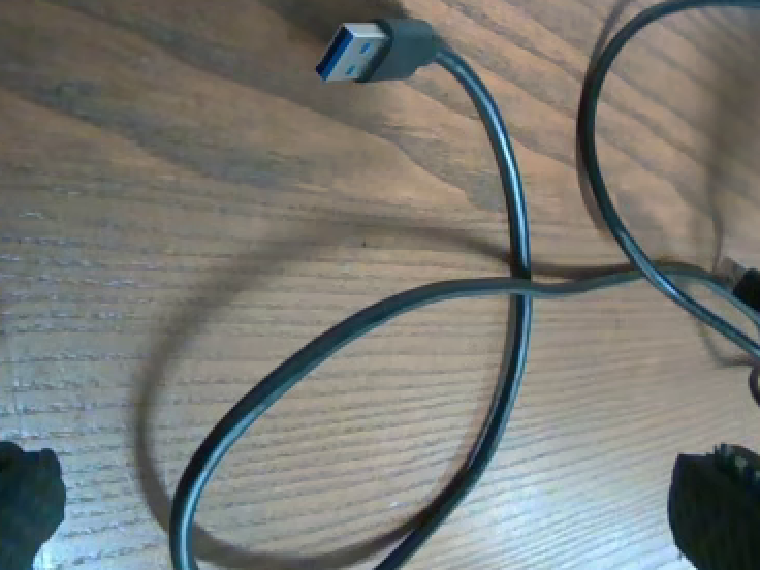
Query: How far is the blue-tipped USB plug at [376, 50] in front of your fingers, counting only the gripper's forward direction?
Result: Around 0.075m
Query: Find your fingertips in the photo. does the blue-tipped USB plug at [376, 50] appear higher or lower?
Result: Higher
